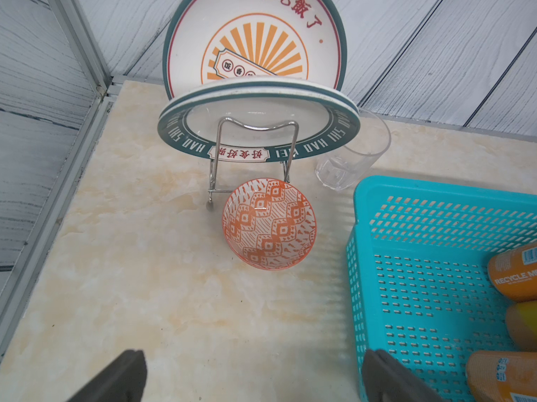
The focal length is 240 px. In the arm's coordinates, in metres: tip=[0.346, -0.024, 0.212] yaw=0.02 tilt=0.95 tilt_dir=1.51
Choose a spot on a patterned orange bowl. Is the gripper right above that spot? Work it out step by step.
Patterned orange bowl: at (268, 223)
Where the gripper would land: (227, 353)
Offset right in the picture: about 0.052 m
Offset up in the picture: about 0.151 m
Picture right, in the arm's axes = (cos(yaw), sin(yaw)) = (cos(0.02), sin(0.02)) = (1.000, 0.020)
Picture up, in the arm's axes = (-sin(yaw), cos(yaw)) = (-0.020, 1.000)
Move = offset right * picture right + offset up * picture up = 0.052 * (1.000, 0.020) + 0.151 * (-0.020, 1.000) = (0.049, 0.152) m
Goal = tip + move = (0.346, -0.024) + (0.049, 0.152) = (0.395, 0.128) m
Length of the move = sqrt(0.049^2 + 0.152^2) = 0.160 m
Lined up (within 0.02 m)? 0.160 >= 0.02, so no
